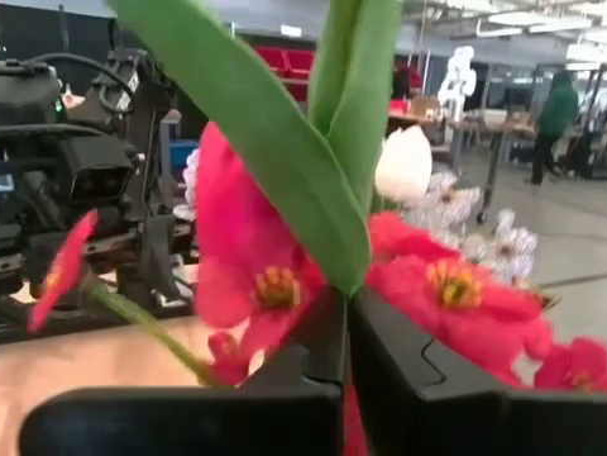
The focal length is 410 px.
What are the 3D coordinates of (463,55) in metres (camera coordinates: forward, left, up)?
(3.425, -1.354, 1.460)

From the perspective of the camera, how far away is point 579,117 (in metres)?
5.11

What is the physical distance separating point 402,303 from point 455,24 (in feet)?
19.11

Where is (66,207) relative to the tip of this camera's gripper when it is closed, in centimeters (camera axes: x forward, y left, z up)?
(22.6, 20.6, 3.6)

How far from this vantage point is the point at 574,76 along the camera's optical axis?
196.28 inches

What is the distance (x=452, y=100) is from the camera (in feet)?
11.62

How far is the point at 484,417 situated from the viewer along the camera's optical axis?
40 mm

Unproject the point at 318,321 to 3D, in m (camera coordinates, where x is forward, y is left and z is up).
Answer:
(0.081, -0.003, -0.019)

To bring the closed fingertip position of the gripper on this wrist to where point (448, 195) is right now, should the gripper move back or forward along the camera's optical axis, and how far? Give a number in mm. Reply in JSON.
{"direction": "forward", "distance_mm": 153}

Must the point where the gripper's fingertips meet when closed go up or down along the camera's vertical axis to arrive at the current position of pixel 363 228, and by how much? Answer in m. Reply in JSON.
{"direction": "up", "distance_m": 0.019}

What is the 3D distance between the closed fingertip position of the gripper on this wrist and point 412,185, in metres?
0.17

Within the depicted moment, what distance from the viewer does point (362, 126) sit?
0.10 metres

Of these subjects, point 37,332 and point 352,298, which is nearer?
point 352,298

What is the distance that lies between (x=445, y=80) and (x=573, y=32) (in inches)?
107.92

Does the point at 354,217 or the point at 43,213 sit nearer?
the point at 354,217

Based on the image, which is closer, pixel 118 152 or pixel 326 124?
pixel 326 124

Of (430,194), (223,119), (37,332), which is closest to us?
(223,119)

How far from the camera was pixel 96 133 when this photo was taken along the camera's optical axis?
0.34m

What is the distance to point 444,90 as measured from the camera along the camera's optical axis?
356.3cm

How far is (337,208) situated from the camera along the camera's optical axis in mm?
100

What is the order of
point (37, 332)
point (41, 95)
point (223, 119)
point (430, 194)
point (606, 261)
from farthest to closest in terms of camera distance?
point (606, 261) > point (37, 332) > point (41, 95) > point (430, 194) > point (223, 119)

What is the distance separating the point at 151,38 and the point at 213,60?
14 mm

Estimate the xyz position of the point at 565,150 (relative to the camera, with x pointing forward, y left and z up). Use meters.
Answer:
(5.225, -3.418, 1.013)

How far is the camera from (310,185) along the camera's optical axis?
3.84 inches

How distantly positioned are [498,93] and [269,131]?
5684 mm

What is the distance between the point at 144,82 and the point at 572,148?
6.00 m

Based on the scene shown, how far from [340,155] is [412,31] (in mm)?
5714
